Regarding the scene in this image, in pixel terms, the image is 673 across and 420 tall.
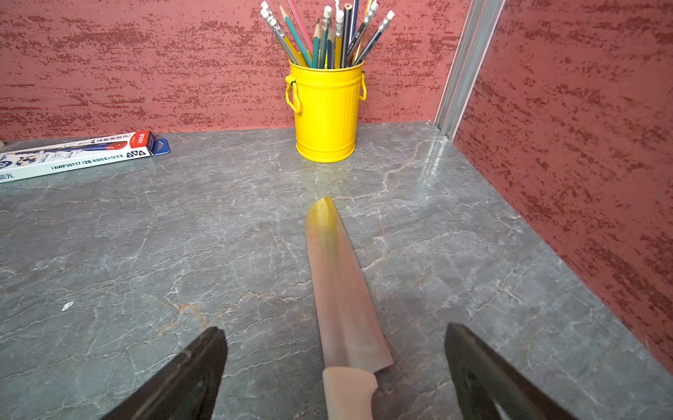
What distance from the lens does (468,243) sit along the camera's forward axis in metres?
0.25

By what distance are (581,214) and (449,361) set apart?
0.29m

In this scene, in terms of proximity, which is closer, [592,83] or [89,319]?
[89,319]

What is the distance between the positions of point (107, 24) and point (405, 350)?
1.637ft

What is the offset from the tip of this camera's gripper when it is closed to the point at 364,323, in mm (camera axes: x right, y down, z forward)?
(24, 34, 88)

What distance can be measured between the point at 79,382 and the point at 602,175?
479 mm

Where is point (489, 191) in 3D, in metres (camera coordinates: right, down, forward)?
(0.201, -0.019, 0.303)

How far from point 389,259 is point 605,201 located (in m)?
0.23

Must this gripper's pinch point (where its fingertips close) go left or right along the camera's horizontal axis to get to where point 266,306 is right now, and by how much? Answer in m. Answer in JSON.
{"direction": "left", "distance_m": 0.056}

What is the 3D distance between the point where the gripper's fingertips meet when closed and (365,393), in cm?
7.7

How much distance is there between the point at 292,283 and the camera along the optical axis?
21.3 centimetres

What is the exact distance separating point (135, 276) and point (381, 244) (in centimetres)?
23.3

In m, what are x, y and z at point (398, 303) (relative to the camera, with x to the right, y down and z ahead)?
(0.056, 0.077, 0.202)

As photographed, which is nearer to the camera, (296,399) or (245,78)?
(296,399)

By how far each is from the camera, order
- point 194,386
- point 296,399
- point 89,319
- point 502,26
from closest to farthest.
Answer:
1. point 194,386
2. point 296,399
3. point 89,319
4. point 502,26

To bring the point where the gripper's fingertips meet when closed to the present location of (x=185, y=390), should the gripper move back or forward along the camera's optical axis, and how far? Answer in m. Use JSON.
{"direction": "back", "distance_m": 0.023}

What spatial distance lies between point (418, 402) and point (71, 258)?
325mm

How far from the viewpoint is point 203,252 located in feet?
0.77

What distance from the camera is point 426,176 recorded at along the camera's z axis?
1.068 ft

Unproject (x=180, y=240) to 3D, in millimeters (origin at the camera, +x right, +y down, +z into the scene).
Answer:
(-158, 32, 244)

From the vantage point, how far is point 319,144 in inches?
12.78

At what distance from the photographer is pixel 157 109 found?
38.3 centimetres

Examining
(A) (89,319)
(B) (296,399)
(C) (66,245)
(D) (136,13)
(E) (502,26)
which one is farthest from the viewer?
(E) (502,26)

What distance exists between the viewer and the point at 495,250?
24.2 cm

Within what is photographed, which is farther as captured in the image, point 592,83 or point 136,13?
point 136,13

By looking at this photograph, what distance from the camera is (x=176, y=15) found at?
12.38 inches

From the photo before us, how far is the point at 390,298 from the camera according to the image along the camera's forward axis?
8.09 inches
